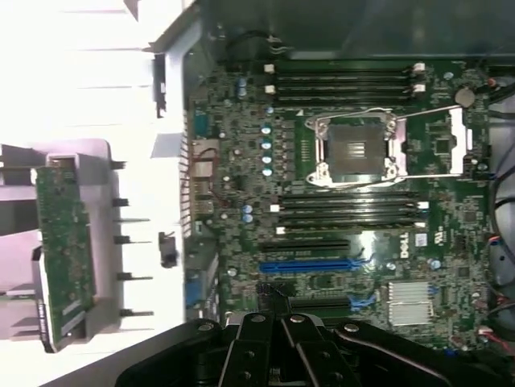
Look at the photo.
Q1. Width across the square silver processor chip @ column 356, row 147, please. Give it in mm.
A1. 59

